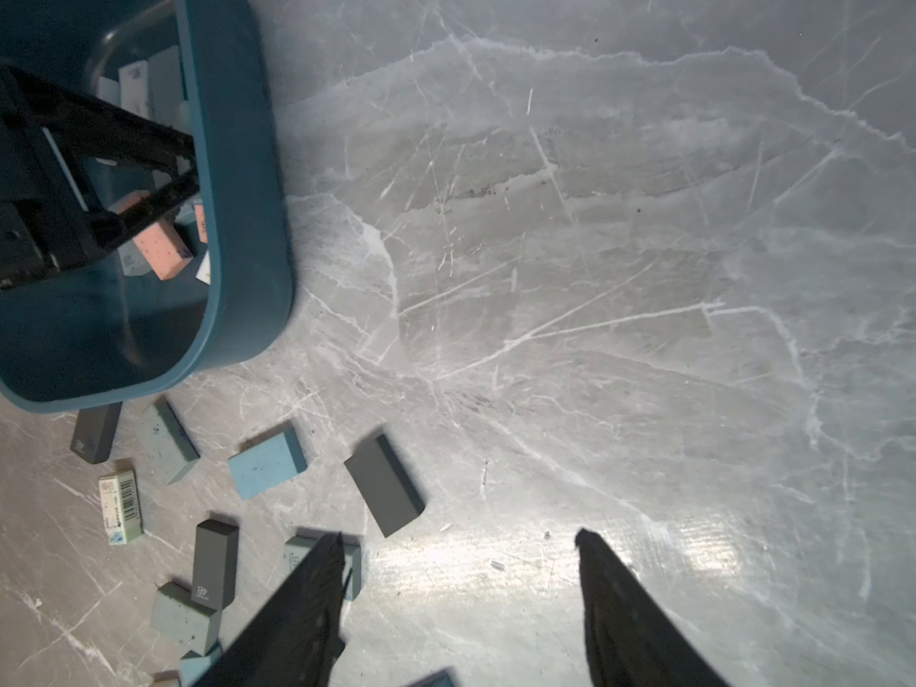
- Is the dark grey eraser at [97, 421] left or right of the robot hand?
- left
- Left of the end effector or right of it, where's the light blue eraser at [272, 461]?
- left
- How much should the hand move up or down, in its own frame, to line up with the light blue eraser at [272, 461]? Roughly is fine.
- 74 mm down
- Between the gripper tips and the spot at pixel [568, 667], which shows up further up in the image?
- the gripper tips
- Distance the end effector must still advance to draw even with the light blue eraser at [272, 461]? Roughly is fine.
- approximately 107 mm
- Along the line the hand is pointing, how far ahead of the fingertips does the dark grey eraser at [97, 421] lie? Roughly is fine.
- approximately 144 mm
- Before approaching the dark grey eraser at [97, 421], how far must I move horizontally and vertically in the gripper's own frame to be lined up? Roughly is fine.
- 248 mm left, then 77 mm down
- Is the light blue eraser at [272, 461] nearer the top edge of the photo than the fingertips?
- yes
